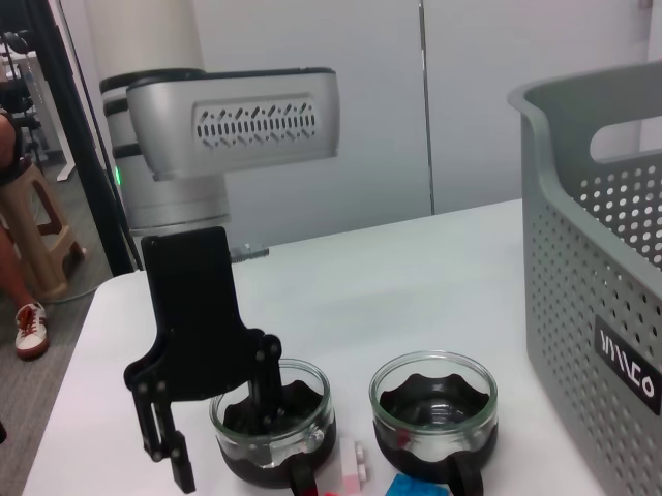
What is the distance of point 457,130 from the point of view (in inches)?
29.07

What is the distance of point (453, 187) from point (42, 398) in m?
1.52

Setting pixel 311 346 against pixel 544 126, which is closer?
pixel 544 126

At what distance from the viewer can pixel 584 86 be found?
0.40 meters

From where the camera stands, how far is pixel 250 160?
1.014ft

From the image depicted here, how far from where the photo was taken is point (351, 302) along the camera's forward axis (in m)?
0.56

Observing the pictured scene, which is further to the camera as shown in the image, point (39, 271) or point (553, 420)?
point (39, 271)

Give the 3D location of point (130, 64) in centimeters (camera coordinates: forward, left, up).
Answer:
(29.7, 9.7, 8.8)

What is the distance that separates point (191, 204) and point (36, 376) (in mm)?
1844

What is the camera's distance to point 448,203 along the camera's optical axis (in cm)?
78.0

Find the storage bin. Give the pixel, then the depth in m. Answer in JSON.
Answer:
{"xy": [590, 259], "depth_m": 0.306}

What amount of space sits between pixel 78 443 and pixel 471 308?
0.32 metres

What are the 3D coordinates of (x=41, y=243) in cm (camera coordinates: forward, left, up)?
(227.3, 106.2, 3.1)

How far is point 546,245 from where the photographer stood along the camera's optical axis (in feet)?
1.19

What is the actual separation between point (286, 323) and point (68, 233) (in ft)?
7.16

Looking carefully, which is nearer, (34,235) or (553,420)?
(553,420)

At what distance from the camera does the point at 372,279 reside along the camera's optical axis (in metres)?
0.59

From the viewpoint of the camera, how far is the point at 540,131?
334mm
